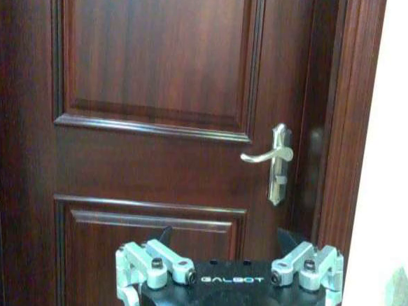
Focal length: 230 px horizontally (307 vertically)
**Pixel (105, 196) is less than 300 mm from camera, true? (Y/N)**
N

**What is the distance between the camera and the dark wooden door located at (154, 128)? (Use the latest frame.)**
~449 mm

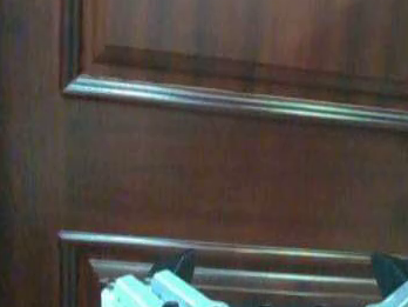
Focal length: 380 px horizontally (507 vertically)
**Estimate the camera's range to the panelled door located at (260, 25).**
~371 mm

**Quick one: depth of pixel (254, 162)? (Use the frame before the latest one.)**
~423 mm

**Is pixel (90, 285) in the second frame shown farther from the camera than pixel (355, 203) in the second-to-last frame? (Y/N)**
Y

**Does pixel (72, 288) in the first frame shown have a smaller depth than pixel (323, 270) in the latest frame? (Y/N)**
N

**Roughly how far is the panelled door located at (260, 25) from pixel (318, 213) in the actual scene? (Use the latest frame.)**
~157 mm

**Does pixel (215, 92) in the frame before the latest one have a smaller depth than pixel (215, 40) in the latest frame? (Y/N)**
N

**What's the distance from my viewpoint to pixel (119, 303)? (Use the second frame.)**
~150 mm

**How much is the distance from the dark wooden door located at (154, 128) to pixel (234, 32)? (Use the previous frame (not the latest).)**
~205 mm

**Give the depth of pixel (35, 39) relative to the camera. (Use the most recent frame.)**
~389 mm

